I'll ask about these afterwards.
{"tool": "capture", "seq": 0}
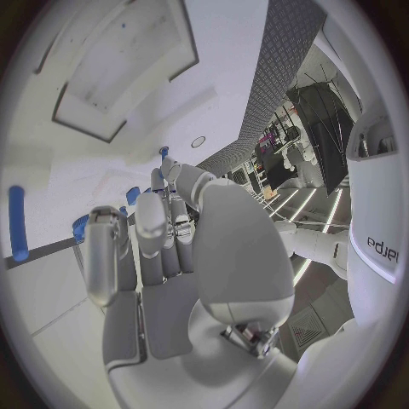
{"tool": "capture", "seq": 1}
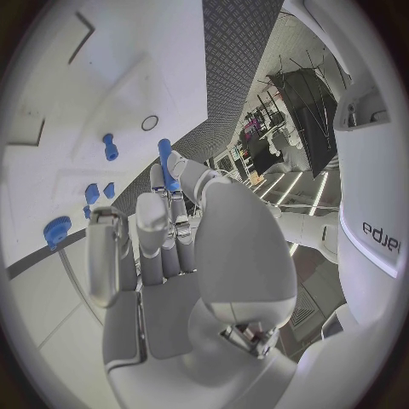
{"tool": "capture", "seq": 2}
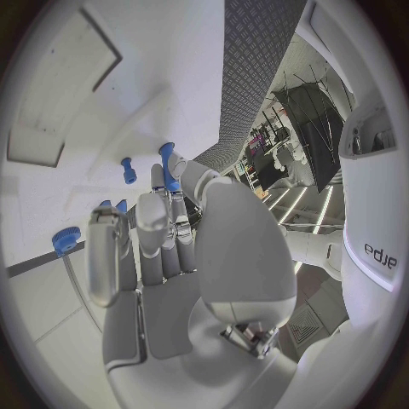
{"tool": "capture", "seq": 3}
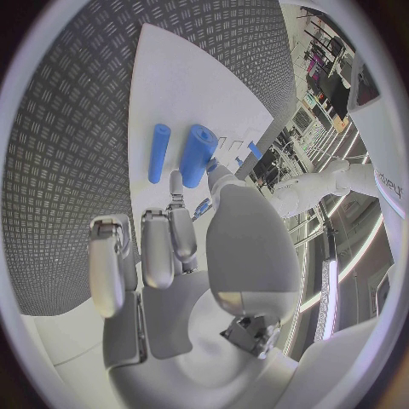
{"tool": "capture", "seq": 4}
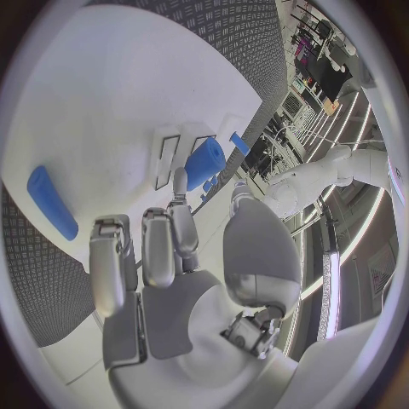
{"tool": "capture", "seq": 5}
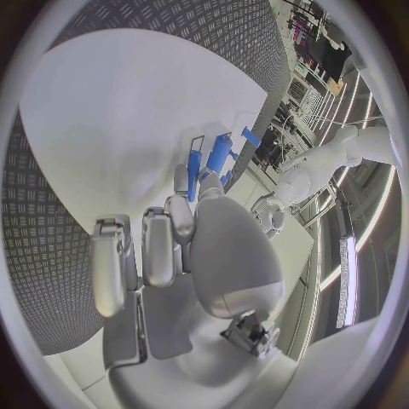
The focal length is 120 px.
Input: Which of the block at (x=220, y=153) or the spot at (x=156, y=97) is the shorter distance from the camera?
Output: the spot at (x=156, y=97)
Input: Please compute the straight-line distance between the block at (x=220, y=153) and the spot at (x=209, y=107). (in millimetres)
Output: around 46 millimeters
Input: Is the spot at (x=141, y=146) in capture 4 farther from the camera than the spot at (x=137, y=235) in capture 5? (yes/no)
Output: no
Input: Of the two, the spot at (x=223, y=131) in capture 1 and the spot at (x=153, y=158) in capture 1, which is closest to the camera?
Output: the spot at (x=153, y=158) in capture 1
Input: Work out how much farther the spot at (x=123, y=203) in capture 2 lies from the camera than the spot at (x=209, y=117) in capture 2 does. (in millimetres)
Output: around 43 millimeters
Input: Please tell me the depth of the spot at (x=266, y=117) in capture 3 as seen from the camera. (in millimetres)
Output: around 230 millimeters
